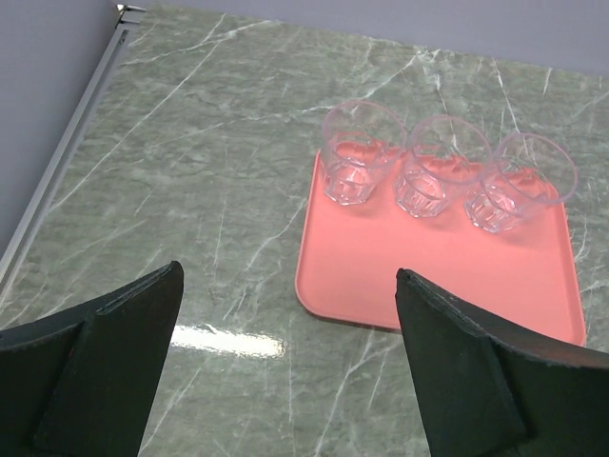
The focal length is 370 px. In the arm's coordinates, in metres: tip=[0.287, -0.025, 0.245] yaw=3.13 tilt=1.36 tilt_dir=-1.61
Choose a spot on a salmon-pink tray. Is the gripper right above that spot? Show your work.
Salmon-pink tray: pixel (517, 273)
Going straight down, the gripper lands at: (270, 360)
Error right in the image ~ 0.271 m
Error up in the image ~ 0.098 m
Image right, in the arm's axes = (cos(yaw), sin(yaw)) = (cos(3.13), sin(3.13)) = (-1.000, 0.012)
Image up, in the arm's axes = (-sin(yaw), cos(yaw)) = (-0.012, -1.000)
Move = error right * image right + error up * image up = 0.271 * (-1.000, 0.012) + 0.098 * (-0.012, -1.000) = (-0.272, -0.095) m
Goal = tip + move = (0.287, -0.025) + (-0.272, -0.095) = (0.015, -0.120) m
Distance to move = sqrt((-0.272)**2 + (-0.095)**2) = 0.288 m
Lined up (within 0.02 m)? 0.288 >= 0.02, so no
